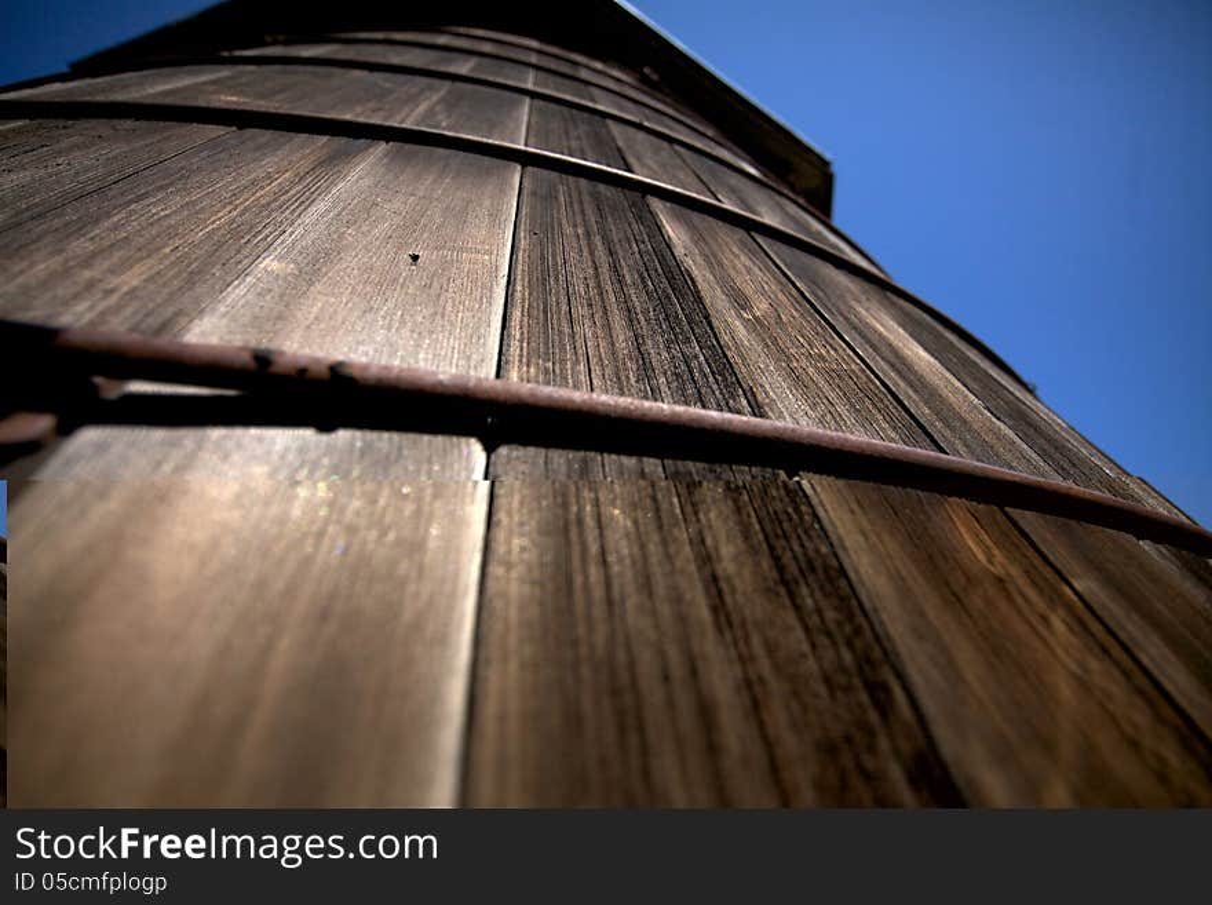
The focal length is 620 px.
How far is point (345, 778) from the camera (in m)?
0.165
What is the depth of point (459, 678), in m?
0.182
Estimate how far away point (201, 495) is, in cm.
19.7
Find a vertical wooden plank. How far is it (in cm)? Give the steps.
Location: (682, 659)
Endpoints: (484, 601), (922, 729)
Span in pixels = √((922 − 484)² + (729 − 601)²) = 456 px
True span ≈ 14.5 cm
Distance = focal length × true span / span in pixels = 620 × 14.5 / 456 = 19.7 cm
